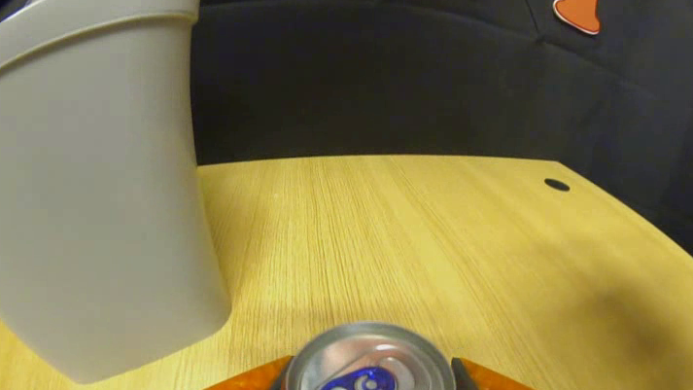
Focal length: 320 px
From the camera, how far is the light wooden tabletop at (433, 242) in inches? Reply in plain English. Relative to the camera, the light wooden tabletop at (433, 242) sits at a depth of 14.2 inches.
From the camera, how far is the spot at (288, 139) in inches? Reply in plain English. Relative to the camera, the spot at (288, 139) sits at a depth of 22.1 inches.
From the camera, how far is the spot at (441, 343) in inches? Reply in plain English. Relative to the camera, the spot at (441, 343) sits at a depth of 8.8 inches.
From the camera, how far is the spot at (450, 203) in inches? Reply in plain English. Relative to the camera, the spot at (450, 203) sits at a depth of 17.7 inches.
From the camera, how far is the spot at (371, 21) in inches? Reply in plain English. Relative to the camera, the spot at (371, 21) sits at a depth of 17.3 inches.
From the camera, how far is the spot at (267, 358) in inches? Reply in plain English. Relative to the camera, the spot at (267, 358) sits at a depth of 8.4 inches.
